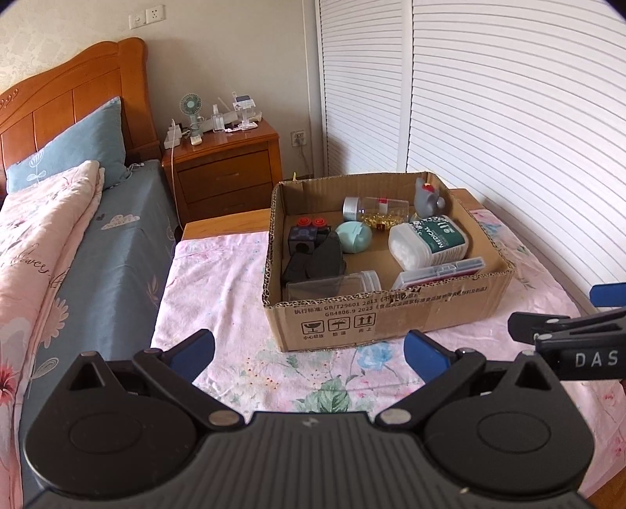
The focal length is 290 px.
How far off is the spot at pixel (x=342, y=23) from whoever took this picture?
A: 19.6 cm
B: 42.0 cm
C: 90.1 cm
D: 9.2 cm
C
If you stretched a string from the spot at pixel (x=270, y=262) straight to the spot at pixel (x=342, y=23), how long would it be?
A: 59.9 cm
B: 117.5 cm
B
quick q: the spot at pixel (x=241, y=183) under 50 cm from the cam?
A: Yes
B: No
B
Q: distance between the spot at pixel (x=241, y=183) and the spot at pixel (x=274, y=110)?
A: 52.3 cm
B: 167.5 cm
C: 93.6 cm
A
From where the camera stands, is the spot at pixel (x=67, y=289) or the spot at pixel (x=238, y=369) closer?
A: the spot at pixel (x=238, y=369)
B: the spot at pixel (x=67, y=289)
A
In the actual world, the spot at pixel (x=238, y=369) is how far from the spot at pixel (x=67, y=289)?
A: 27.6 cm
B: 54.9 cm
B
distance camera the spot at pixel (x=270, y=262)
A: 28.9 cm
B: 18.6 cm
A
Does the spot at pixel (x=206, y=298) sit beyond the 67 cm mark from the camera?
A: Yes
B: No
B
